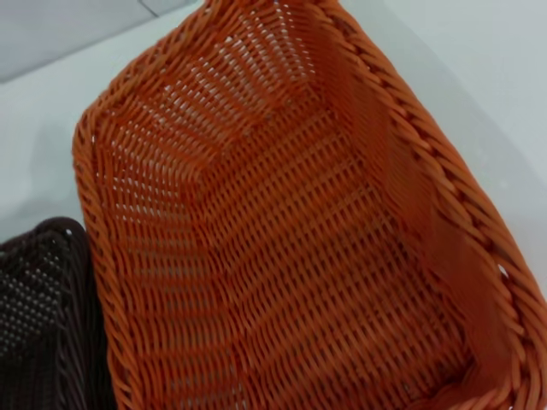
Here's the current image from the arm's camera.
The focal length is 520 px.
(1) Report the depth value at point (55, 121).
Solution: 514 mm
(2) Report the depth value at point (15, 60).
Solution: 544 mm
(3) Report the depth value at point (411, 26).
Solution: 358 mm
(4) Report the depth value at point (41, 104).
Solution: 537 mm
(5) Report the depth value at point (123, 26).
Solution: 494 mm
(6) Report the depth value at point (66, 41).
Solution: 517 mm
